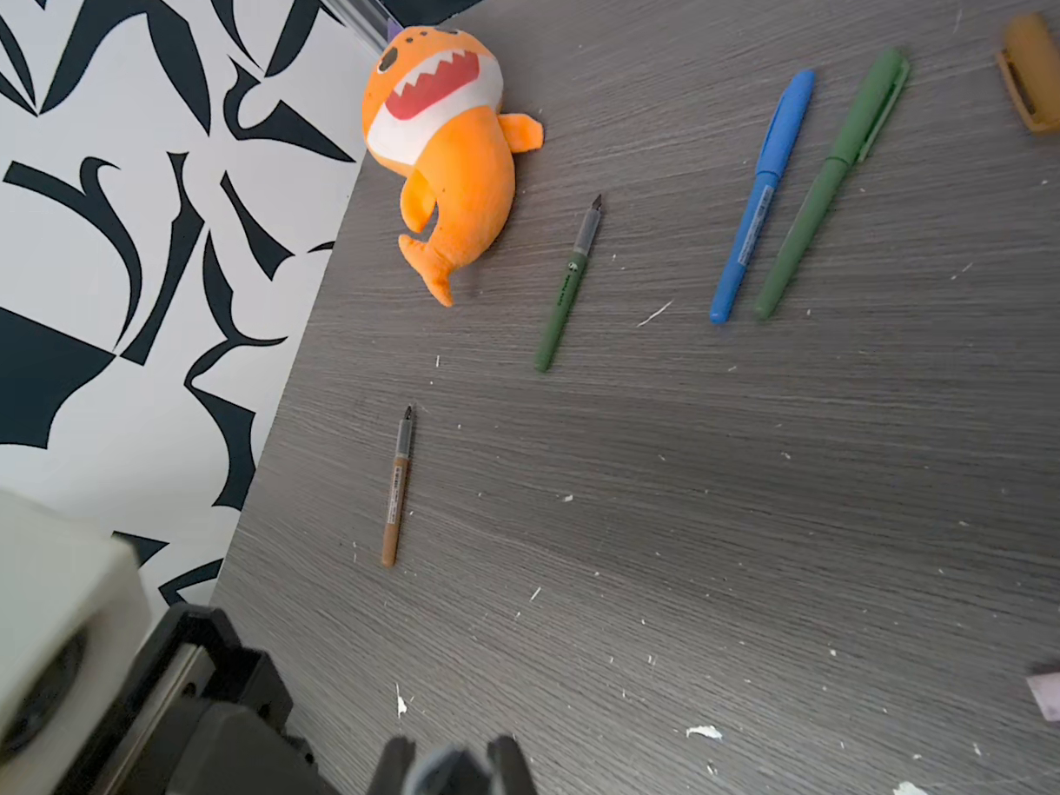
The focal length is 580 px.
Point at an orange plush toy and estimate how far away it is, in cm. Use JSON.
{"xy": [438, 131], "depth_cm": 45.9}
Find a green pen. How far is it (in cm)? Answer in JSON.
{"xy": [878, 95], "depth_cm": 29.2}
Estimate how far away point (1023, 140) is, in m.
0.254
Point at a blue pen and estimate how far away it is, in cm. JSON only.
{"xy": [791, 109], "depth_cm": 32.2}
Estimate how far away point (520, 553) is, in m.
0.372
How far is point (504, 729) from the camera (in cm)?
34.2
